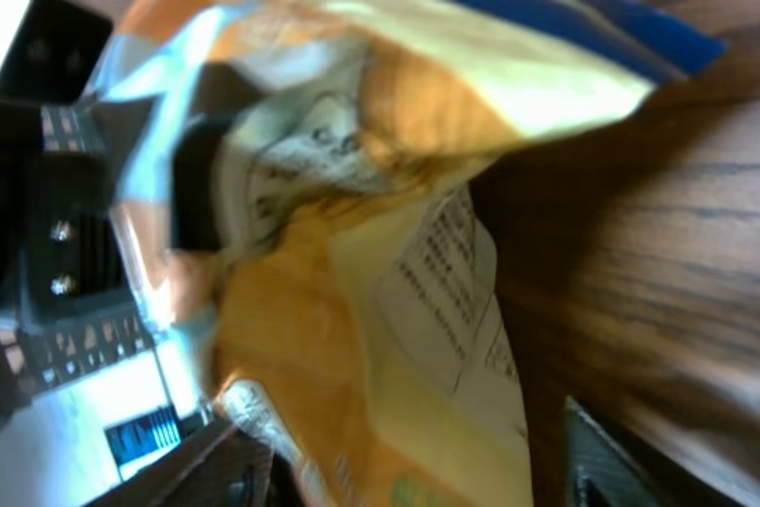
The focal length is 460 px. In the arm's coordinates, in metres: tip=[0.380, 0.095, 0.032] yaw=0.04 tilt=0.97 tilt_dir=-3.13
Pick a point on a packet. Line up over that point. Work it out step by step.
Packet: pixel (349, 310)
Spot straight below the gripper: (489, 381)
Error right in the image: about -0.002 m
Error up in the image: about 0.029 m
Image right, in the arm's axes = (cos(yaw), sin(yaw)) = (cos(0.04), sin(0.04)) = (0.999, 0.040)
Image up, in the arm's axes = (-sin(yaw), cos(yaw)) = (-0.040, 0.999)
Move = error right * image right + error up * image up = -0.002 * (0.999, 0.040) + 0.029 * (-0.040, 0.999) = (-0.003, 0.029) m
Target = tip + move = (0.380, 0.095) + (-0.003, 0.029) = (0.377, 0.124) m
Distance to move = sqrt((-0.003)^2 + 0.029^2) = 0.029 m
Lined up before the move (within 0.02 m)? 0.029 >= 0.02, so no
